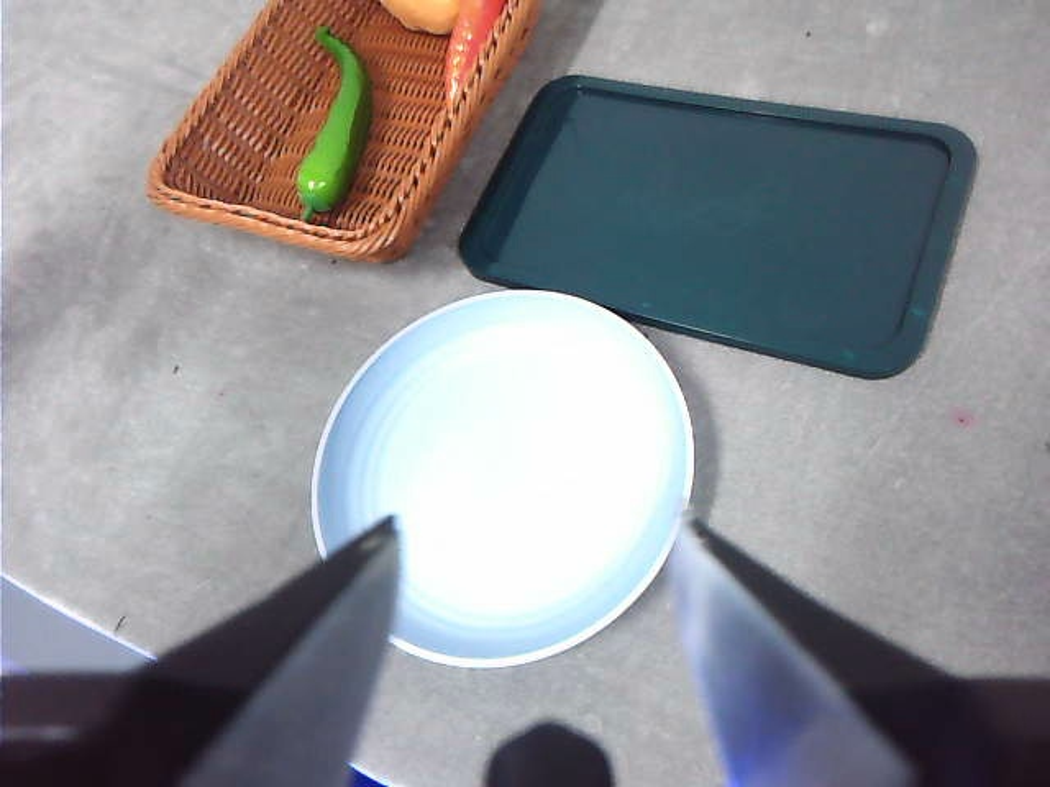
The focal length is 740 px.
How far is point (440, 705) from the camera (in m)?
0.348
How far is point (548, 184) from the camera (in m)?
0.461
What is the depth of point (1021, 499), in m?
0.329
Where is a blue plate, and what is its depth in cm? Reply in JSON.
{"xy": [509, 469], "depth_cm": 39.0}
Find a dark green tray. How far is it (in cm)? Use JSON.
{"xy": [722, 223], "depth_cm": 41.9}
